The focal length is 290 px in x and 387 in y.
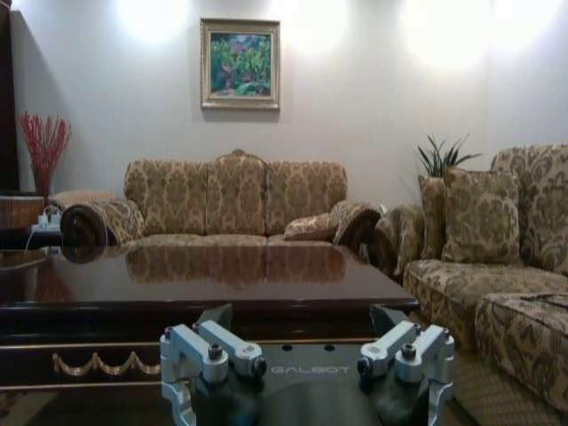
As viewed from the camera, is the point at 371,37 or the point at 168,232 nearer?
the point at 168,232

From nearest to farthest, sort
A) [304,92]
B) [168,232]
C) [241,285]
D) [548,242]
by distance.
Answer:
[241,285]
[548,242]
[168,232]
[304,92]

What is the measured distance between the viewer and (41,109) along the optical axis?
278.8cm

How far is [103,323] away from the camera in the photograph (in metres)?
0.84

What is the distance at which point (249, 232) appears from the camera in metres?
2.56

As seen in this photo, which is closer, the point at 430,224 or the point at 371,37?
the point at 430,224

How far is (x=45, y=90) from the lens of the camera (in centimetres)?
278.0

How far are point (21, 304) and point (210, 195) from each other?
1815 mm

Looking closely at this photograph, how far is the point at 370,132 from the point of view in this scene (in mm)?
2959

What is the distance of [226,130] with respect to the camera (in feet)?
9.48

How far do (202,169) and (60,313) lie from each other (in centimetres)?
190.4

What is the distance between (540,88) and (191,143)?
315.4 cm

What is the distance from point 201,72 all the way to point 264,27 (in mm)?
701

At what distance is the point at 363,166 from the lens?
9.748 ft

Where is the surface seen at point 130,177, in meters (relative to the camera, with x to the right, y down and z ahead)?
(-1.387, -0.269, 2.565)

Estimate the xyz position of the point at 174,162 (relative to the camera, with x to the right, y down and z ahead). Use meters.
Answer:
(-1.020, -0.372, 2.623)

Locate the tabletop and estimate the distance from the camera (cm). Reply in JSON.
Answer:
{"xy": [223, 274], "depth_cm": 110.0}

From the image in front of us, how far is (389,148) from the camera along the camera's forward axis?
2.98 meters
